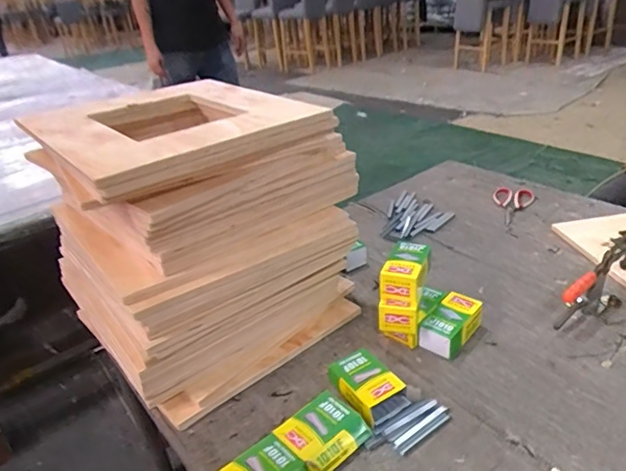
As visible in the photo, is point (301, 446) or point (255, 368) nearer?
point (301, 446)

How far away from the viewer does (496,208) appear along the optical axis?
4.287ft

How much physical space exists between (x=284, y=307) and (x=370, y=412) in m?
0.24

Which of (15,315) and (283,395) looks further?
(15,315)

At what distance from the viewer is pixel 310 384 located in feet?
2.73

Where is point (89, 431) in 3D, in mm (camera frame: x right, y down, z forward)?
(-660, 578, 1453)

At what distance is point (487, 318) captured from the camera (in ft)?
3.06

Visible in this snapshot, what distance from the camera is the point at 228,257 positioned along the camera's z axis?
766 millimetres

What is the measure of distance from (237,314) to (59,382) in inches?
46.30

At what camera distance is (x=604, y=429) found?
70.6cm

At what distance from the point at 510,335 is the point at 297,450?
17.60 inches

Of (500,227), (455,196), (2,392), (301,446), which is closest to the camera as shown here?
(301,446)

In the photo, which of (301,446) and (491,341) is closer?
(301,446)

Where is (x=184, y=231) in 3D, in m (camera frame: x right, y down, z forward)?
(-0.183, -0.005, 0.705)

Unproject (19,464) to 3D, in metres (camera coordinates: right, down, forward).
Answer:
(-0.811, 0.631, 1.360)

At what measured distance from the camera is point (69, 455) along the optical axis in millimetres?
1390

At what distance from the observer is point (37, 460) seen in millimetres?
1375

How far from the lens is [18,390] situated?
161.0 cm

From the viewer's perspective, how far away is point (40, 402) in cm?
163.5

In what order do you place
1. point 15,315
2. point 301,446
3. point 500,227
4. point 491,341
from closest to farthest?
point 301,446 → point 491,341 → point 500,227 → point 15,315

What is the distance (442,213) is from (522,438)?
0.70 meters

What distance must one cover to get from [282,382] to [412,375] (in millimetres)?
219

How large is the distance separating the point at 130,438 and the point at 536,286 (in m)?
1.16
